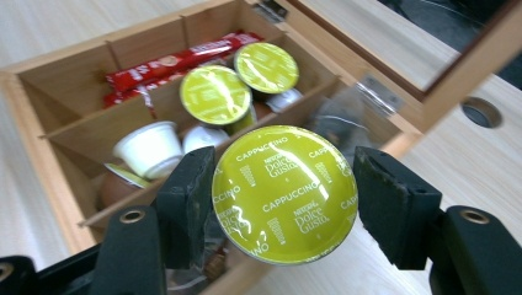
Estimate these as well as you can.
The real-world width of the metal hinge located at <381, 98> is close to 1.8 centimetres.
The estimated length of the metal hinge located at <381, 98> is 3.8 centimetres.
